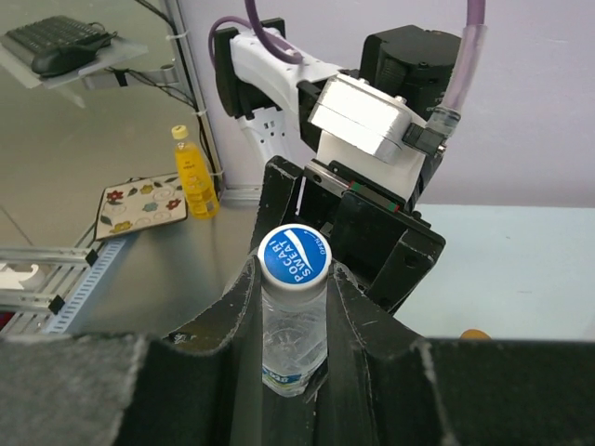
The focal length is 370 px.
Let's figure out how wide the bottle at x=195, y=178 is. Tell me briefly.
5.9 cm or so.
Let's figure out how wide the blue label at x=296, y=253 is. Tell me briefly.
2.5 cm or so.
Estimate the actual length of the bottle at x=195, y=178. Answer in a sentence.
It measures roughly 21.7 cm.
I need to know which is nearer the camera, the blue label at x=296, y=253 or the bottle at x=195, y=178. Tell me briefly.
Looks like the blue label.
